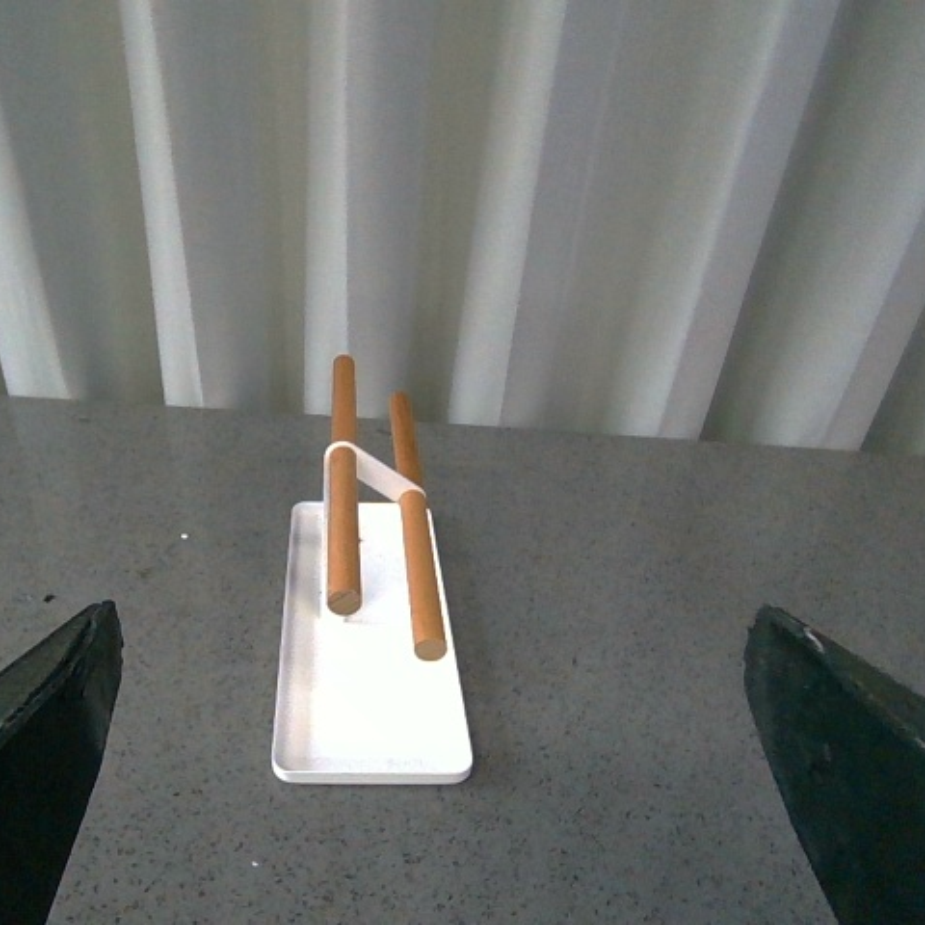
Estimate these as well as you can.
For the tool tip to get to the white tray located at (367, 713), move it 0.2 centimeters to the left, 26.7 centimeters down and 23.3 centimeters forward.
